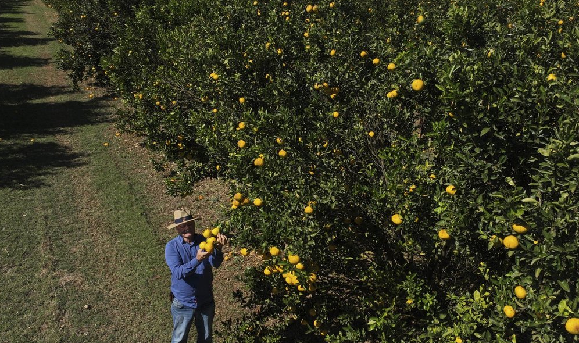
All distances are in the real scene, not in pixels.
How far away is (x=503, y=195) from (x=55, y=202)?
7.87m

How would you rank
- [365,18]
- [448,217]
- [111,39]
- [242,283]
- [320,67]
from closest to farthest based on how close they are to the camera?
1. [448,217]
2. [320,67]
3. [242,283]
4. [365,18]
5. [111,39]

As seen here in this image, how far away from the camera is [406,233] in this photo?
335 centimetres

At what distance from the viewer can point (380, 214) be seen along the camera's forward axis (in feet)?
11.8

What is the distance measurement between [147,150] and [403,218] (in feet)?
28.3

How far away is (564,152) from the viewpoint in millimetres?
2114

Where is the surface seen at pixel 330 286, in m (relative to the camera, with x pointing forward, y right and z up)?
(4.46, 0.45, -1.26)

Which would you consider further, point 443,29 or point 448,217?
point 443,29

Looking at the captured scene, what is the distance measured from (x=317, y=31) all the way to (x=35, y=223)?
578cm

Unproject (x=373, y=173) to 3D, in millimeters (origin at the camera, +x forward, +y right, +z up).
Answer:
(3567, 750, -17)

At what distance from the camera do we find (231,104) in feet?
18.3

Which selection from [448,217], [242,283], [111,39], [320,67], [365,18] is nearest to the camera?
[448,217]

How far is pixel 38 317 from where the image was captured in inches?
203

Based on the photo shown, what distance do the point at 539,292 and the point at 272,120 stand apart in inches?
99.2

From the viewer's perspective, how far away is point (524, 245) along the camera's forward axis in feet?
7.40

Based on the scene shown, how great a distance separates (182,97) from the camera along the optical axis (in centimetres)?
697

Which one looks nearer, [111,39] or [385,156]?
[385,156]

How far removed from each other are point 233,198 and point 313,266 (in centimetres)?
94

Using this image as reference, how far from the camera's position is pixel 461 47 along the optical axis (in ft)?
11.1

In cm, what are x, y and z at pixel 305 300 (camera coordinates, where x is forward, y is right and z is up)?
(456, 18, -144)

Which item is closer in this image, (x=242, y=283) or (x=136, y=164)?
(x=242, y=283)

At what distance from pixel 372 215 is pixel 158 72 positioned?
5642mm

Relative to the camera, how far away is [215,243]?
376 cm
